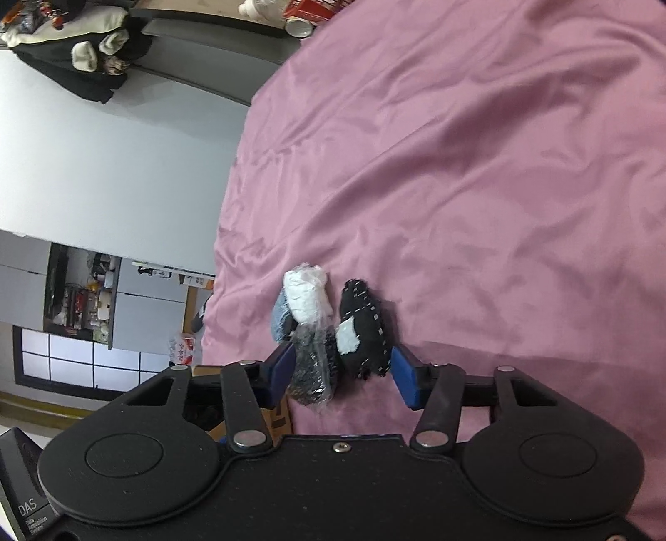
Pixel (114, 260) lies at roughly 200 cm from the camera.
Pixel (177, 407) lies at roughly 6 cm from the camera.
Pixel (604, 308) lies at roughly 9 cm from the camera.
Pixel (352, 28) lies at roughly 29 cm from the camera.
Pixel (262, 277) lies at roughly 36 cm from the camera.
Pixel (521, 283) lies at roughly 13 cm from the camera.
